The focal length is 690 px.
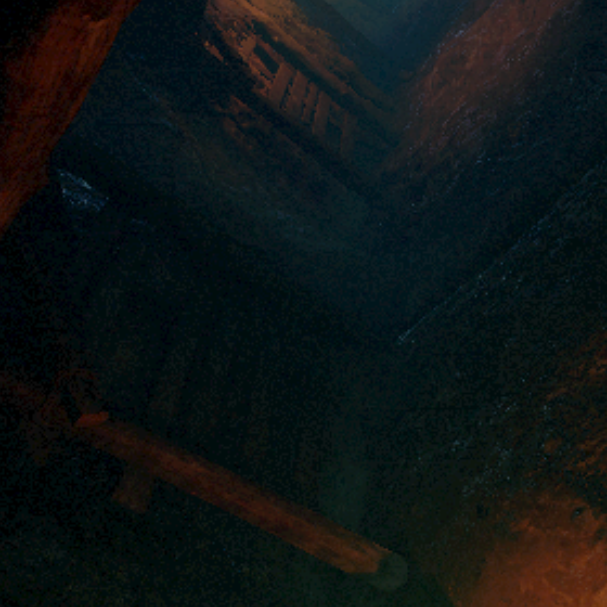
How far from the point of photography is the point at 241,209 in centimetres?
821

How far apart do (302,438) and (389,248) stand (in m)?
4.46

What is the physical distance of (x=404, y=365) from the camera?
7211mm

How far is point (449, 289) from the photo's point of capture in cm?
780

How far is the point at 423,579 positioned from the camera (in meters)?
5.23

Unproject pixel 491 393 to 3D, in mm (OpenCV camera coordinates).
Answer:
(1645, 792, 5828)

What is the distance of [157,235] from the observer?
23.2 feet

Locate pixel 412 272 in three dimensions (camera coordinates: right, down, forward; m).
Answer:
(1.39, -0.37, 8.55)

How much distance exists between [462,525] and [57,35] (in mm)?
4084

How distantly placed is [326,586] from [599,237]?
3940 mm

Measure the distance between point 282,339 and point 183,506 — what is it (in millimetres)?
2001

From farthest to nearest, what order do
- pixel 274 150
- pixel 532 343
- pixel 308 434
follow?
1. pixel 274 150
2. pixel 308 434
3. pixel 532 343

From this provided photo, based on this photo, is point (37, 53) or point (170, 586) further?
point (170, 586)

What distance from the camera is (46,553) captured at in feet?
14.1

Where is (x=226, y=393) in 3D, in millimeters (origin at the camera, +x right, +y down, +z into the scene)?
(-668, 844, 6445)

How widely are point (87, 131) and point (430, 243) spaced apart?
4.06 metres

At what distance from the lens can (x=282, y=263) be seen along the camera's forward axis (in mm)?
8136

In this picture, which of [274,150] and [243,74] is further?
[274,150]

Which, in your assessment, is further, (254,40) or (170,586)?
(254,40)

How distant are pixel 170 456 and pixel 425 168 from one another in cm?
667

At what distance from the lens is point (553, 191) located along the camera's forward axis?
6988mm

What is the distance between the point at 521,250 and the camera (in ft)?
22.2

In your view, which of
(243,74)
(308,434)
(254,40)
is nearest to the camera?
(308,434)
